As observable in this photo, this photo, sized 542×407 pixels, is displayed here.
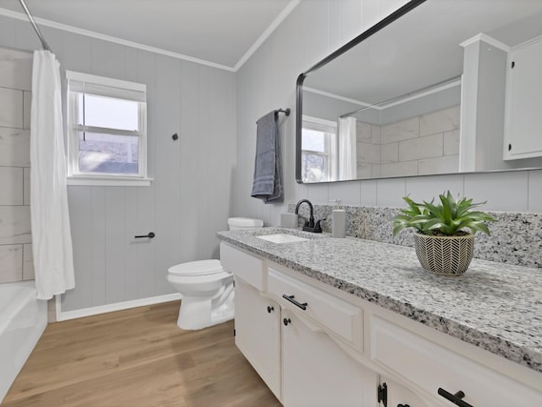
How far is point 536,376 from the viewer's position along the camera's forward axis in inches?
15.5

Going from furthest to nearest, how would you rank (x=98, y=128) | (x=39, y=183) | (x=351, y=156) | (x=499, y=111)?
(x=98, y=128), (x=39, y=183), (x=351, y=156), (x=499, y=111)

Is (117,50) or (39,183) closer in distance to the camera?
(39,183)

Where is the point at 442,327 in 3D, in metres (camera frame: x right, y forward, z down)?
(0.31, 0.49, 0.23)

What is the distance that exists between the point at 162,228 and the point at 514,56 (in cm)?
268

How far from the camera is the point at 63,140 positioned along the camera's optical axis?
216cm

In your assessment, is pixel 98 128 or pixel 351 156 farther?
pixel 98 128

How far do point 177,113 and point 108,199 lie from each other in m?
1.05

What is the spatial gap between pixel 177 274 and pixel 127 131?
56.8 inches

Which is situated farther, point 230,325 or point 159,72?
point 159,72

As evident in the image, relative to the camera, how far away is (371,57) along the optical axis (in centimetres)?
141

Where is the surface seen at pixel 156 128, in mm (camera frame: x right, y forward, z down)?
(-1112, 2615, -731)

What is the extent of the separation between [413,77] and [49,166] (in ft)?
7.97

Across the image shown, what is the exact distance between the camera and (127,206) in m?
2.50

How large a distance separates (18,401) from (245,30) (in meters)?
2.88

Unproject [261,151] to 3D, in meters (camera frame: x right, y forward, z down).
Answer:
(-0.08, 2.31, -0.45)

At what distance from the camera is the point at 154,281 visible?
2617 mm

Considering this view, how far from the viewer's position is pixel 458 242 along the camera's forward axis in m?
0.72

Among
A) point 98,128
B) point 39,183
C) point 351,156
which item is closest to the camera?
point 351,156

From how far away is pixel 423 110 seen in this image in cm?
117

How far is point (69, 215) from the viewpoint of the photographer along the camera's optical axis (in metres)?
2.21

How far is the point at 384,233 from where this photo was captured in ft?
4.19

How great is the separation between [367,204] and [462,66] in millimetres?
716
